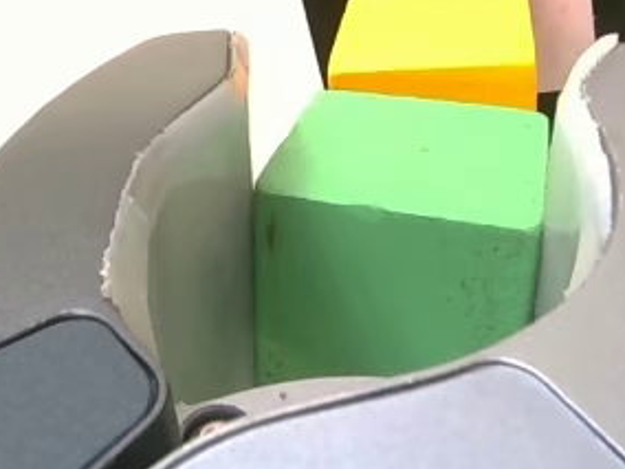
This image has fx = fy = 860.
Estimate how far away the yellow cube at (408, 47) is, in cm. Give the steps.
Actual span ~ 4.0 cm
Edge pixels: (333, 47), (533, 47)
Apparent span = 533 - 333 = 200 px
Distance = focal length * actual span / apparent span = 860 * 4.0 / 200 = 17.2 cm
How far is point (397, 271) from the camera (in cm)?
11.0
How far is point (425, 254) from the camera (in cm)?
10.8
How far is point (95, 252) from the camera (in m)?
0.079
